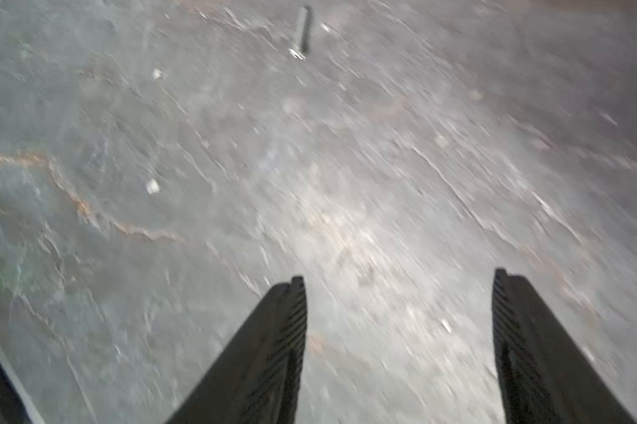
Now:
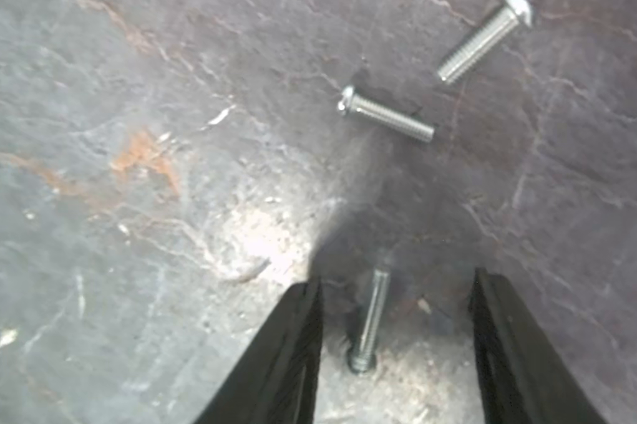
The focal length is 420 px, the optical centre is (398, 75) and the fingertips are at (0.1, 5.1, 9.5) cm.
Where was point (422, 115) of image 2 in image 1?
out of view
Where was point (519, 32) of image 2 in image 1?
out of view
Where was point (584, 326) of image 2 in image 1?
[398, 25]
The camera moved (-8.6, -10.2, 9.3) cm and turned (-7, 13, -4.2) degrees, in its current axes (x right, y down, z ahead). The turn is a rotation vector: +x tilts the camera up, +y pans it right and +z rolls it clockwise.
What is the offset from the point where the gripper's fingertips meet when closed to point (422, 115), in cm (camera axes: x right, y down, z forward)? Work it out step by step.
Same point in image 1: out of view, so can't triangulate
Estimated depth ≈ 9.7 cm
Right of the camera = (x - centre x) × depth / focal length = (422 - 398) × 9.7 / 420 = 0.6 cm
Down from the camera = (y - centre y) × depth / focal length = (115 - 75) × 9.7 / 420 = 0.9 cm
Offset = (right, down, depth) - fingertips = (0.6, 0.9, 9.7) - (0.1, 5.1, 9.5) = (0.5, -4.2, 0.2) cm
Would closing now pinch that exact spot? no
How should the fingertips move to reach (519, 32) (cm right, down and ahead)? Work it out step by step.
Same point in image 1: out of view, so can't triangulate
Estimated depth ≈ 9.4 cm
Right of the camera = (x - centre x) × depth / focal length = (519 - 398) × 9.4 / 420 = 2.7 cm
Down from the camera = (y - centre y) × depth / focal length = (32 - 75) × 9.4 / 420 = -1.0 cm
Offset = (right, down, depth) - fingertips = (2.7, -1.0, 9.4) - (0.1, 5.1, 9.5) = (2.6, -6.1, -0.1) cm
Would closing now pinch that exact spot? no
